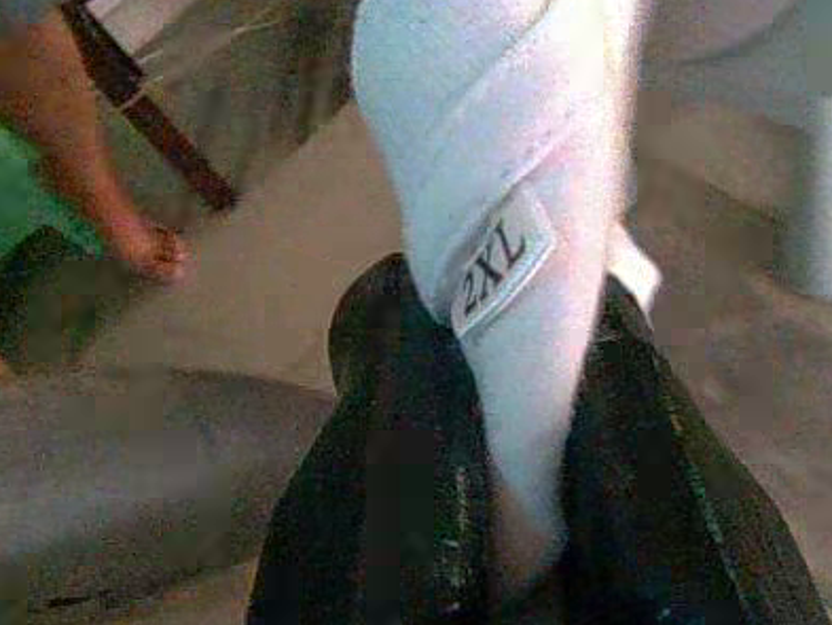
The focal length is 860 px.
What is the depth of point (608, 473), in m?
0.061
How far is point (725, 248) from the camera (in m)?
0.944
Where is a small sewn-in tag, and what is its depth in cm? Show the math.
Location: (515, 240)
Endpoints: (454, 319), (542, 208)
Size in pixels = sqrt((542 - 454)^2 + (319 - 208)^2) = 142 px
Actual size ≈ 1.1 cm
Depth = focal length * actual size / size in pixels = 860 * 1.1 / 142 = 6.7 cm
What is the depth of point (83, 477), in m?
0.343
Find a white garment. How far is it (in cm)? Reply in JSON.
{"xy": [502, 11], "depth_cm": 6.8}
